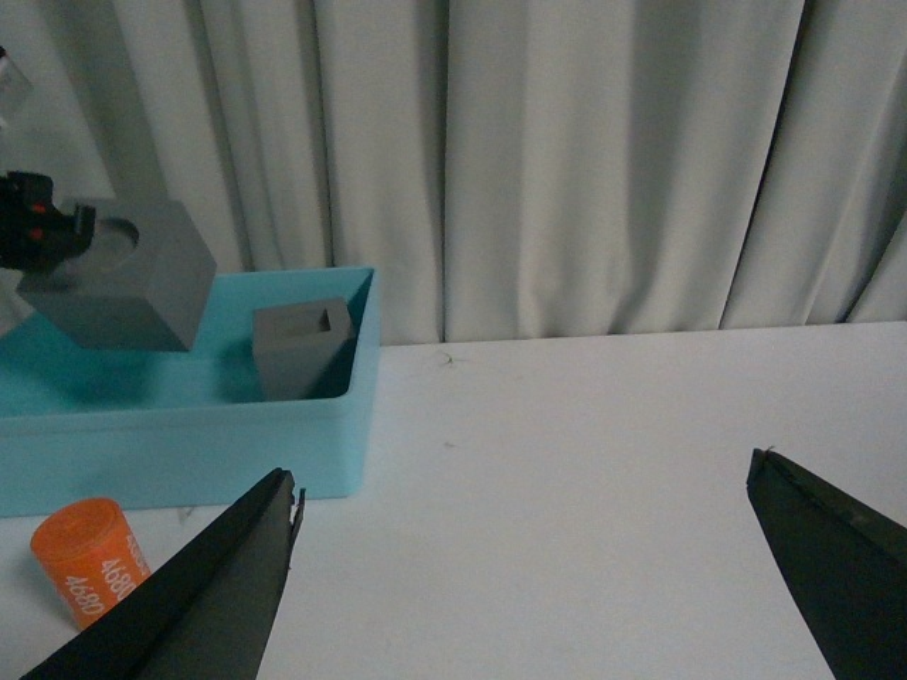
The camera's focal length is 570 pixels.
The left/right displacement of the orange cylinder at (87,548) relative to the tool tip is 8.5 in left.
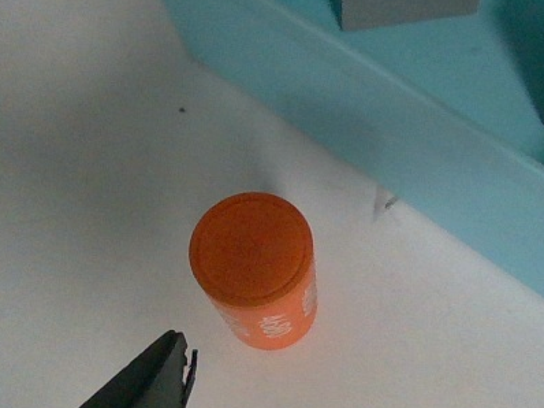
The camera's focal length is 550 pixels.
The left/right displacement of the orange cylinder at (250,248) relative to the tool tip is 1.6 in left.
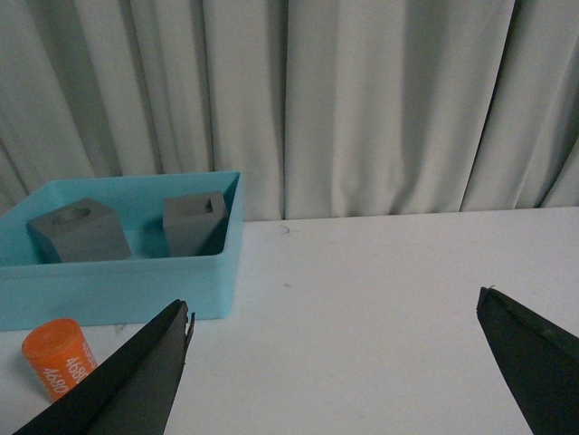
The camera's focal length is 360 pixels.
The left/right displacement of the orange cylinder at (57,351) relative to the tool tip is 8.5 in left.
